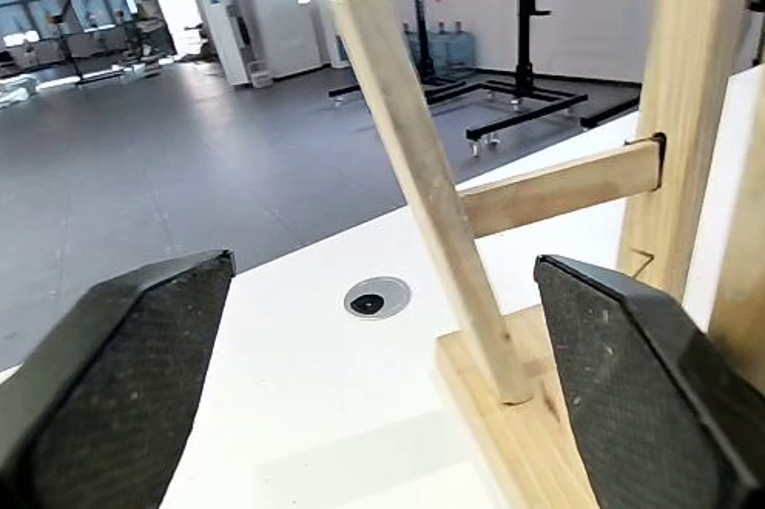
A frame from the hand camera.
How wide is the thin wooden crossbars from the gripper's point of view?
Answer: 2.1 cm
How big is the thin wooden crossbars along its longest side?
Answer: 9.1 cm
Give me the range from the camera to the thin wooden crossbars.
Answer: 20.1 cm
